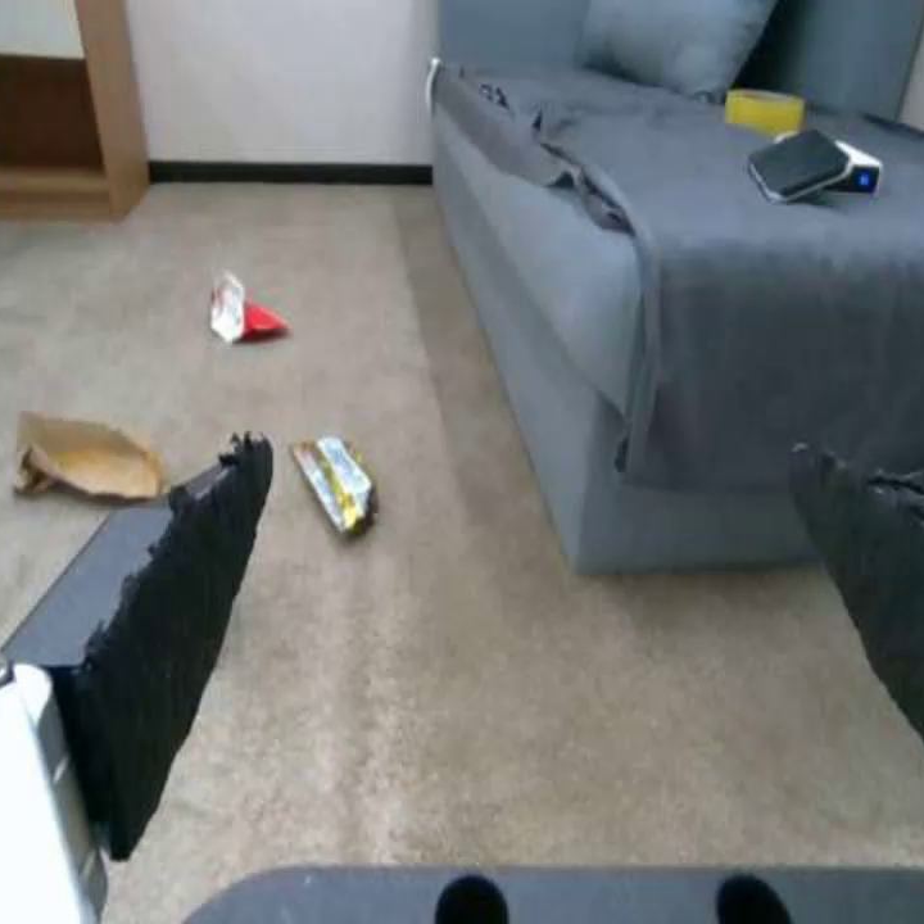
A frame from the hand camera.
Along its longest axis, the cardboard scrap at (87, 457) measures 16.1 cm.
